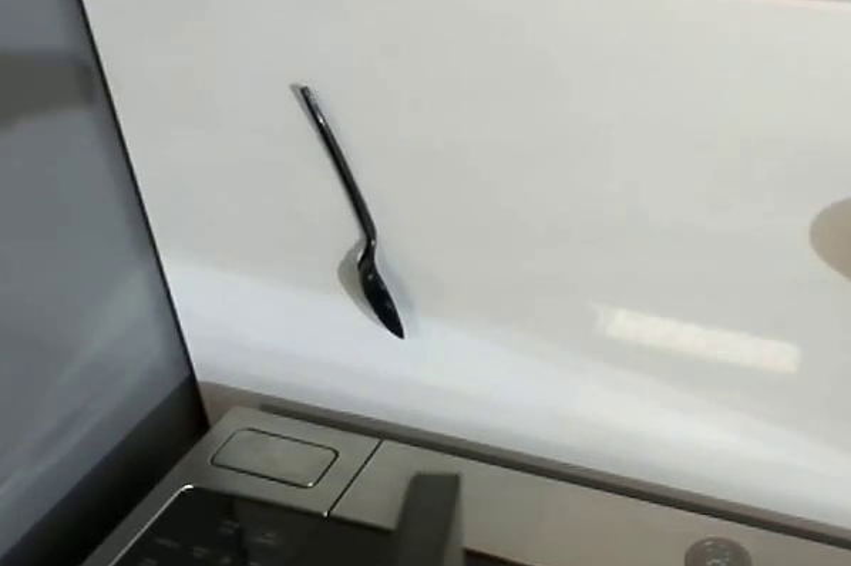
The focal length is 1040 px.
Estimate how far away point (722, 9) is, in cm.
40.3
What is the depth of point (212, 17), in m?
0.49
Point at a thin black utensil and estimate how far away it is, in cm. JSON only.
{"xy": [373, 287], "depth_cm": 54.2}
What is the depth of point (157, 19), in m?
0.50
